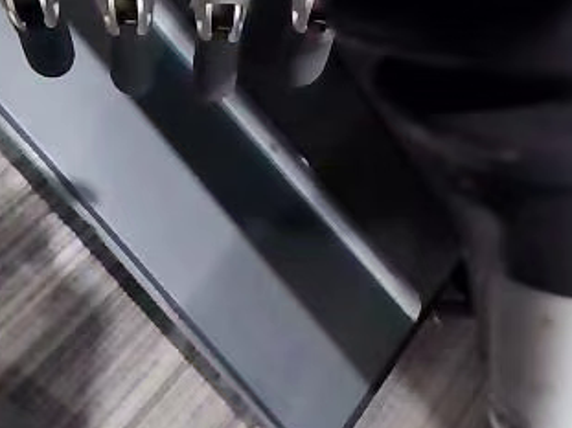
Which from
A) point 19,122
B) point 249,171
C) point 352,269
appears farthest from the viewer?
point 352,269

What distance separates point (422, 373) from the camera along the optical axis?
33.01 inches

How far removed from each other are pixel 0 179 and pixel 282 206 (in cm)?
29.9

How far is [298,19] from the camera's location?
13.8 cm

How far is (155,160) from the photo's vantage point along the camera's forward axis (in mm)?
505

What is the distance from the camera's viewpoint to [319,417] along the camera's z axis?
0.574 metres

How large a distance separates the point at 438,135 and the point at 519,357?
0.142 ft

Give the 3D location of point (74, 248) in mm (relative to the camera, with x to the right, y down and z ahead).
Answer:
(-233, 39, 592)

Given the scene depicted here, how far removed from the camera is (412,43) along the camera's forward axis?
0.071 meters

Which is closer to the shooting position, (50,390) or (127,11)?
(127,11)

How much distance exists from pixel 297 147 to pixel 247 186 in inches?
2.85

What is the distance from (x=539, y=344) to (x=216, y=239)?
449 mm

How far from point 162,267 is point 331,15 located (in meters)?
0.445

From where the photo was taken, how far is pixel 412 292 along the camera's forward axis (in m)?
0.656

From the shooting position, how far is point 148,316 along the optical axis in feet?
2.069

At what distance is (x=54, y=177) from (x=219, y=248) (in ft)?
0.551

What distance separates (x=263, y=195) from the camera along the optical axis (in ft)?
1.850

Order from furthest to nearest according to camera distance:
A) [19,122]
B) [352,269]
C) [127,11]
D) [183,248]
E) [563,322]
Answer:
[352,269], [183,248], [19,122], [127,11], [563,322]

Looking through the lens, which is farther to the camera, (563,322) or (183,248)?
(183,248)

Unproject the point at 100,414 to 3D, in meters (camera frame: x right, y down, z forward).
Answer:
(-0.203, 0.221, 0.590)

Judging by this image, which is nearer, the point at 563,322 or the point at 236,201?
the point at 563,322

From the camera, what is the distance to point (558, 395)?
0.329ft

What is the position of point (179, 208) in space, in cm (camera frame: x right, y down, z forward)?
(-9.9, -0.5, 51.4)
